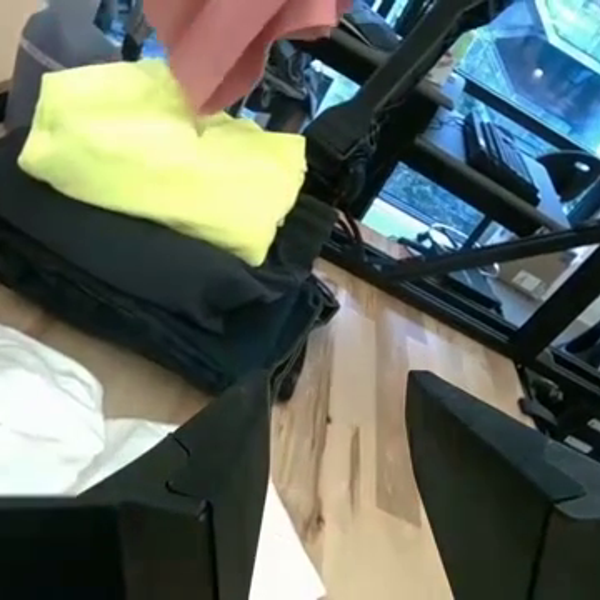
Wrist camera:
**How far left or right should I steer the arm to line up with the pink cloth seen at <219, 34>? Round it.**
2 inches left

**does the white cloth seen at <22, 440> fall within 4 inches of gripper tips**
no

**In gripper-forward terms, how far away is the pink cloth seen at <219, 34> from the tips? Round it.**
12 inches

